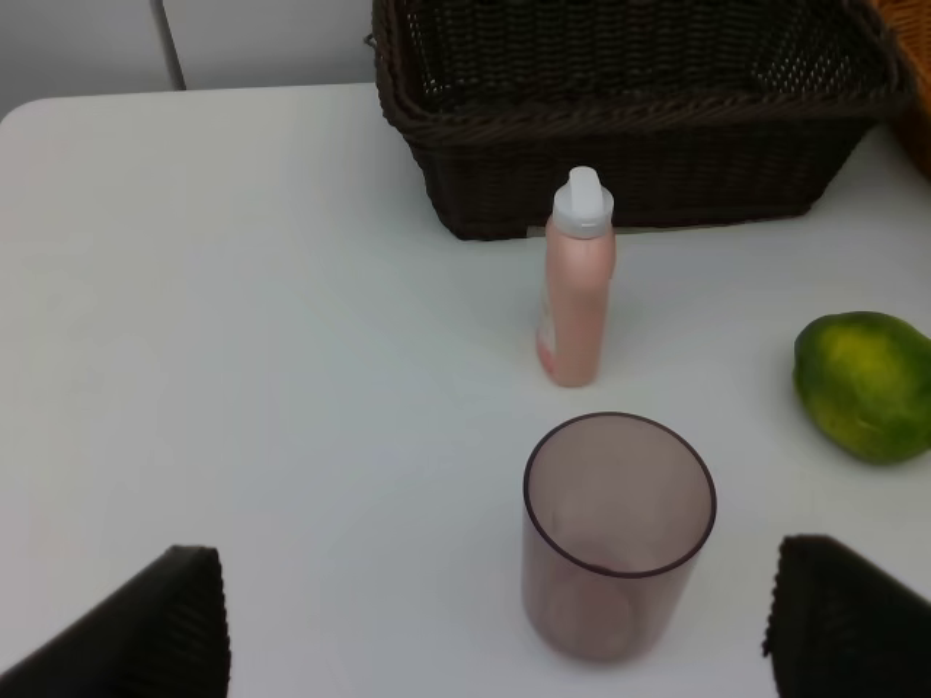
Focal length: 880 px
the pink bottle @ (579, 233) width (real) (cm) ... 3.1
